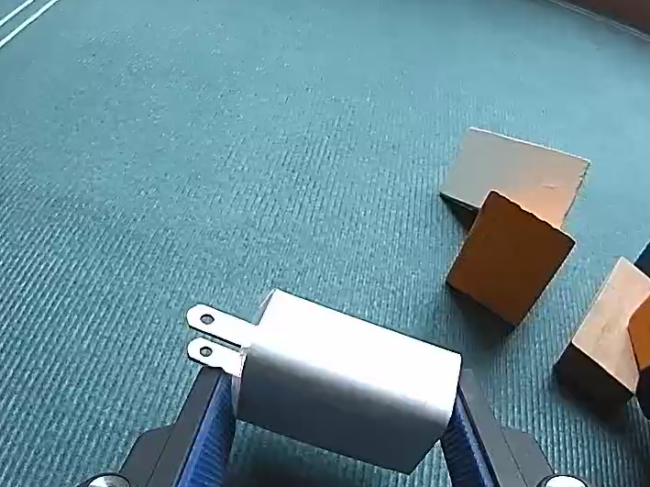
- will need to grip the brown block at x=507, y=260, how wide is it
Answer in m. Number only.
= 0.029
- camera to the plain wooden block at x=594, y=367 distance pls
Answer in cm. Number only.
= 15.9
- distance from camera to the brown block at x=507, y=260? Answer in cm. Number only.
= 16.7
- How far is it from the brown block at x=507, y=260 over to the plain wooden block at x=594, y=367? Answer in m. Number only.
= 0.045
